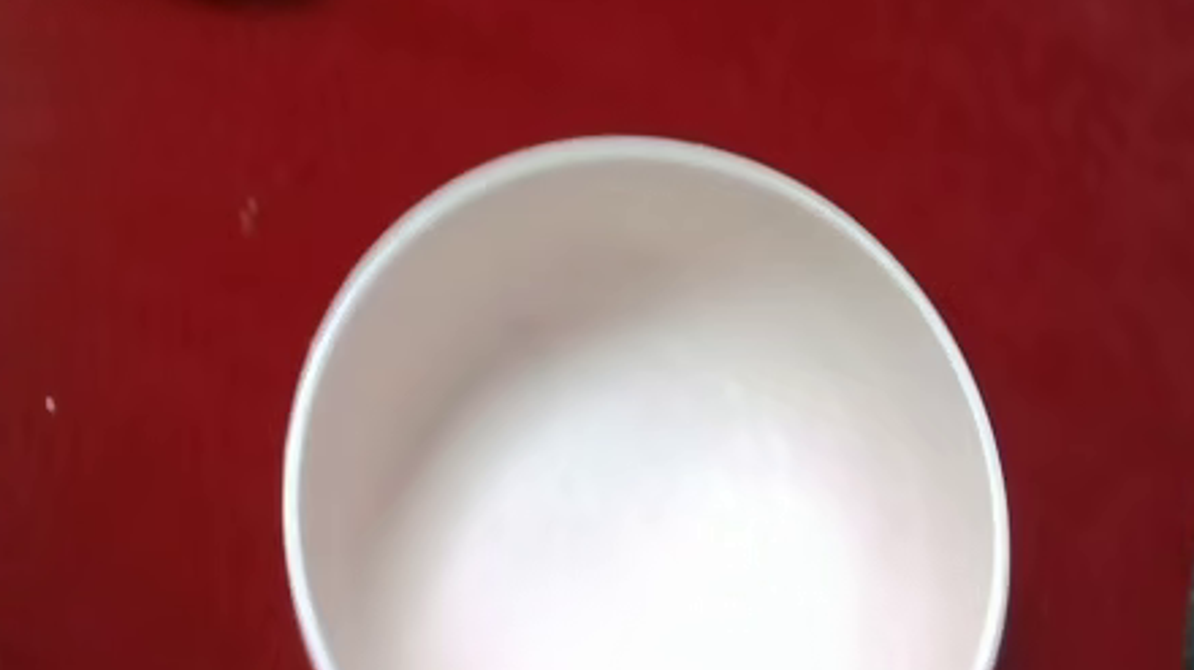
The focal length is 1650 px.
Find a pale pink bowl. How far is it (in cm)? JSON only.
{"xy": [647, 530], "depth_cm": 39.1}
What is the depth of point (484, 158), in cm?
42.5
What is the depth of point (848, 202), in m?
0.441
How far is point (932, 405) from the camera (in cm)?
35.9
